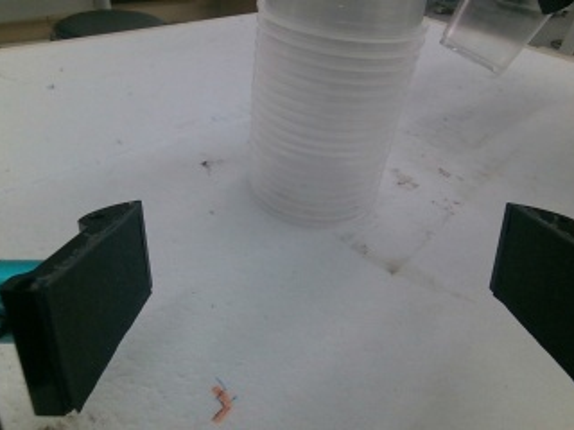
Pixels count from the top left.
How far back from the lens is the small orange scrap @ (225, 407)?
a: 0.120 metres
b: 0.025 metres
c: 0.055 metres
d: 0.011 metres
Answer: a
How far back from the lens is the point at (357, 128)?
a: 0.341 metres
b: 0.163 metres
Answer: b
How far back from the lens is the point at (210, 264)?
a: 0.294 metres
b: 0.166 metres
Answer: b
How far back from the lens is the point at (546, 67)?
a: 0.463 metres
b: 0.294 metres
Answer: a
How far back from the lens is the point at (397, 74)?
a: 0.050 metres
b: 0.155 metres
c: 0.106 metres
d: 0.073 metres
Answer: b
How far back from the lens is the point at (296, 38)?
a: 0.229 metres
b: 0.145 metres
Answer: b
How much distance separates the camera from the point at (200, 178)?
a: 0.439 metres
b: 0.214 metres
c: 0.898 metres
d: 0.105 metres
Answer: b
